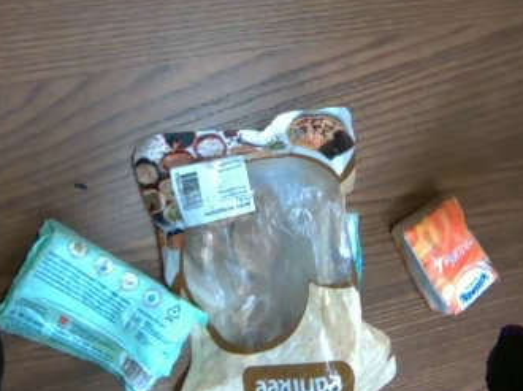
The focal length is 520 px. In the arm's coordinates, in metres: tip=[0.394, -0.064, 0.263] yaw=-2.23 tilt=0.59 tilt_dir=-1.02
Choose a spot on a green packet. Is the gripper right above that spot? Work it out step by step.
Green packet: at (86, 306)
Spot straight below the gripper: (147, 249)
Offset right in the picture ≈ -0.038 m
Offset up in the picture ≈ -0.034 m
Picture right, in the arm's axes = (cos(yaw), sin(yaw)) = (cos(-2.23), sin(-2.23)) = (-0.612, -0.790)
Picture up, in the arm's axes = (-sin(yaw), cos(yaw)) = (0.790, -0.612)
Move = offset right · picture right + offset up · picture up = -0.038 · (-0.612, -0.790) + (-0.034) · (0.790, -0.612) = (-0.004, 0.051) m
Goal = tip + move = (0.394, -0.064) + (-0.004, 0.051) = (0.390, -0.013) m
Length of the move = √((-0.004)² + 0.051²) = 0.051 m
Lined up (within 0.02 m)? 0.051 ≥ 0.02, so no
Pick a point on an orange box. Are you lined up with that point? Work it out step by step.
Orange box: at (449, 265)
Spot straight below the gripper: (147, 249)
Offset right in the picture ≈ 0.217 m
Offset up in the picture ≈ -0.011 m
Picture right, in the arm's axes = (cos(yaw), sin(yaw)) = (cos(-2.23), sin(-2.23)) = (-0.612, -0.790)
Picture up, in the arm's axes = (-sin(yaw), cos(yaw)) = (0.790, -0.612)
Move = offset right · picture right + offset up · picture up = 0.217 · (-0.612, -0.790) + (-0.011) · (0.790, -0.612) = (-0.141, -0.165) m
Goal = tip + move = (0.394, -0.064) + (-0.141, -0.165) = (0.253, -0.229) m
Length of the move = √((-0.141)² + (-0.165)²) = 0.217 m
Lined up (within 0.02 m)? 0.217 ≥ 0.02, so no
